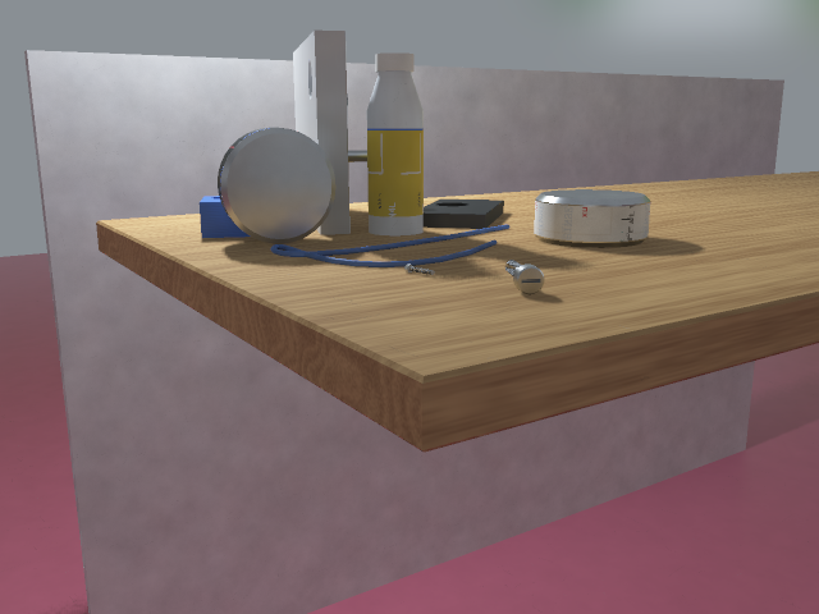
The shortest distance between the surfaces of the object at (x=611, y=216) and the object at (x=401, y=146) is 4 inches.
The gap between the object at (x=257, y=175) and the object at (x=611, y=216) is 6 inches.
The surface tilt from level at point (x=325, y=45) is 90 degrees.
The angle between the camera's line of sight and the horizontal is 14 degrees.
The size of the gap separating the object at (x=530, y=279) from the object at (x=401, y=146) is 7 inches.
